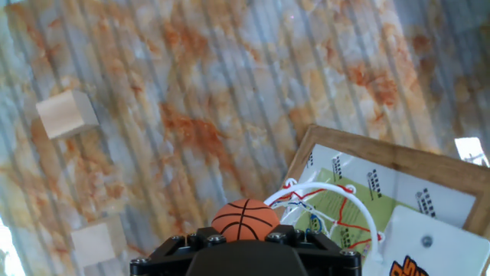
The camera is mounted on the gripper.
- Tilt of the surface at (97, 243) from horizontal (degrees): 1
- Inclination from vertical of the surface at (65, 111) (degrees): 89
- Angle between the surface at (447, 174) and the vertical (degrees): 18
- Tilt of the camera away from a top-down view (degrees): 1
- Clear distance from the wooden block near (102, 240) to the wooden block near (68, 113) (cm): 14
